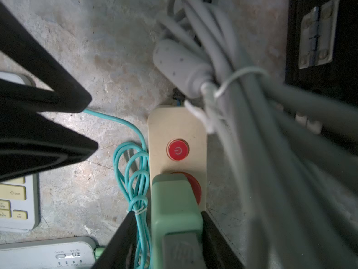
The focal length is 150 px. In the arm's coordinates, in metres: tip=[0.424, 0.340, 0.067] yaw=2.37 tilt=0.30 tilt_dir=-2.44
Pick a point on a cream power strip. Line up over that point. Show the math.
Cream power strip: at (176, 125)
Where the gripper would land: (163, 220)
Error right in the image ≈ 0.011 m
Error up in the image ≈ 0.051 m
Image right, in the arm's axes = (cos(yaw), sin(yaw)) = (cos(2.37), sin(2.37)) = (-0.717, 0.697)
Image up, in the arm's axes = (-sin(yaw), cos(yaw)) = (-0.697, -0.717)
Move = error right × image right + error up × image up = 0.011 × (-0.717, 0.697) + 0.051 × (-0.697, -0.717) = (-0.043, -0.029) m
Target = tip + move = (0.424, 0.340) + (-0.043, -0.029) = (0.381, 0.311) m
Distance to move = √((-0.043)² + (-0.029)²) = 0.052 m
Lined up before the move (within 0.02 m)? 0.052 ≥ 0.02, so no
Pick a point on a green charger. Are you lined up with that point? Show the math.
Green charger: at (174, 201)
Where the gripper would land: (163, 220)
Error right in the image ≈ 0.006 m
Error up in the image ≈ 0.017 m
Image right, in the arm's axes = (cos(yaw), sin(yaw)) = (cos(2.37), sin(2.37)) = (-0.717, 0.697)
Image up, in the arm's axes = (-sin(yaw), cos(yaw)) = (-0.697, -0.717)
Move = error right × image right + error up × image up = 0.006 × (-0.717, 0.697) + 0.017 × (-0.697, -0.717) = (-0.016, -0.008) m
Target = tip + move = (0.424, 0.340) + (-0.016, -0.008) = (0.408, 0.332) m
Distance to move = √((-0.016)² + (-0.008)²) = 0.018 m
Lined up (within 0.02 m)? 0.018 < 0.02, so yes
